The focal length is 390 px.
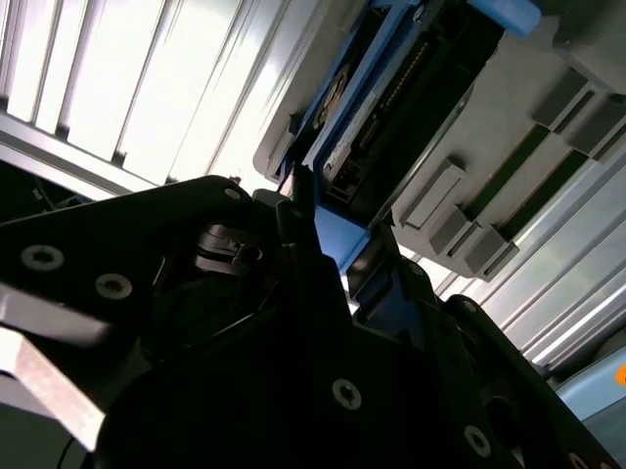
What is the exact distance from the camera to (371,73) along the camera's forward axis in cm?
13.0

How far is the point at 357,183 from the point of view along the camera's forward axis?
12.1cm

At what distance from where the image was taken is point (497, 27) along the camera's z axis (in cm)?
10.0

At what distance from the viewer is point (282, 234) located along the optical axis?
0.327ft

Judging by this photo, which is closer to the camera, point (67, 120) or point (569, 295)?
point (67, 120)

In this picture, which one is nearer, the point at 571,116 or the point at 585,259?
the point at 571,116

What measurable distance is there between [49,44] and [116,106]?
0.05 metres

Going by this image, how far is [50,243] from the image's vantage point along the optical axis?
0.221ft

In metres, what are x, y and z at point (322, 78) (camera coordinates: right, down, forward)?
(0.007, -0.097, 0.243)

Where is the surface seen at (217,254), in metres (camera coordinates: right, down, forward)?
(-0.025, 0.006, 0.105)

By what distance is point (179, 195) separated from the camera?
0.316 feet

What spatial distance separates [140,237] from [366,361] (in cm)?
5.2

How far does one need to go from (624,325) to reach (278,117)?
0.37 meters

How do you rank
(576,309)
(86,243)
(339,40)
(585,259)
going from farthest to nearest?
1. (576,309)
2. (585,259)
3. (339,40)
4. (86,243)

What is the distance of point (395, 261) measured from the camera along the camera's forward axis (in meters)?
0.12

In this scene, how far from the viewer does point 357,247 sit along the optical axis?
130 millimetres

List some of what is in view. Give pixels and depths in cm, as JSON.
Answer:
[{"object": "disk", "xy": [392, 107], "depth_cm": 11.1}]

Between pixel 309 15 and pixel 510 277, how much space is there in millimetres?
264
